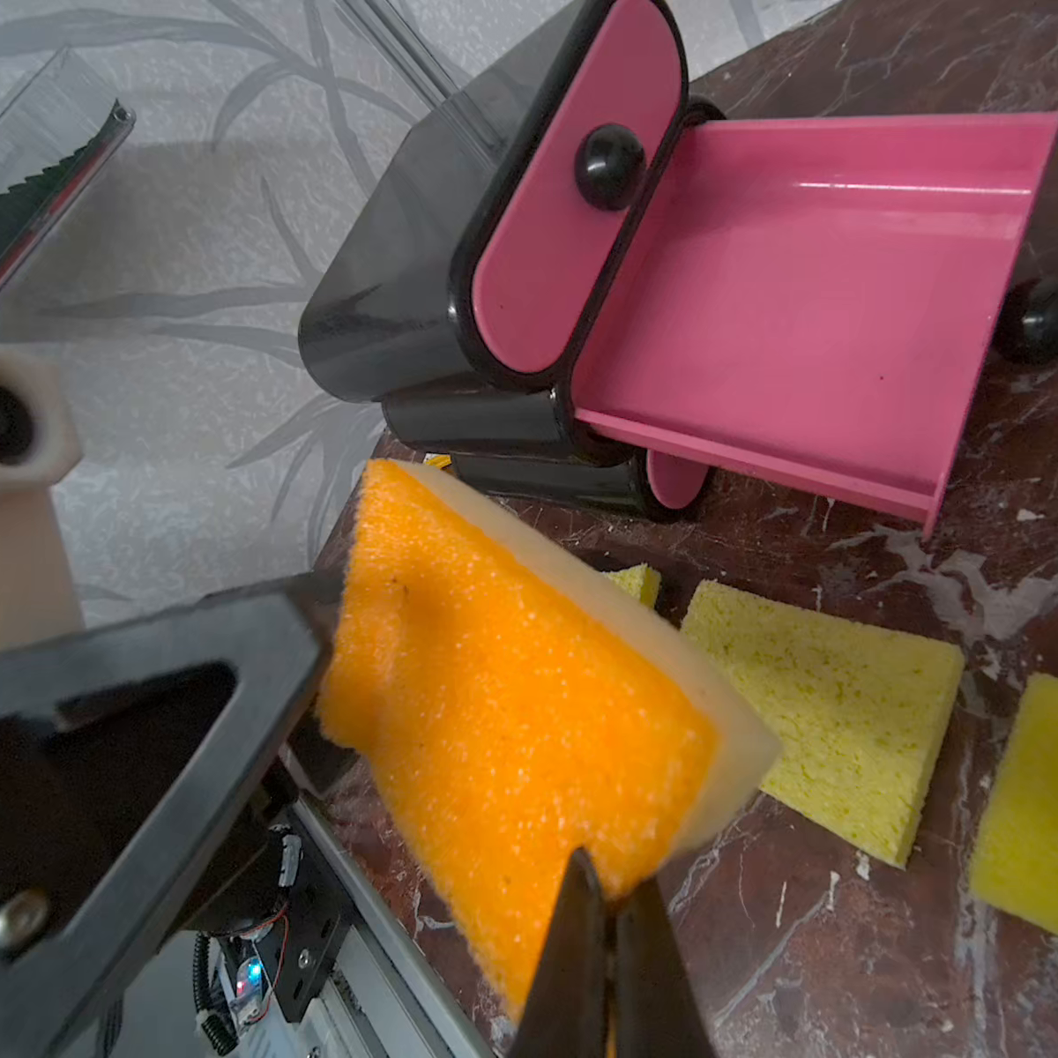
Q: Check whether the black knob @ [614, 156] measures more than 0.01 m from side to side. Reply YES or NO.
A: YES.
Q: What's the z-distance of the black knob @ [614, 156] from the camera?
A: 24.3 cm.
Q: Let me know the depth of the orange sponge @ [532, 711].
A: 9.8 cm.
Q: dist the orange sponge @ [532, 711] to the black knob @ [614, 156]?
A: 22.5 cm.
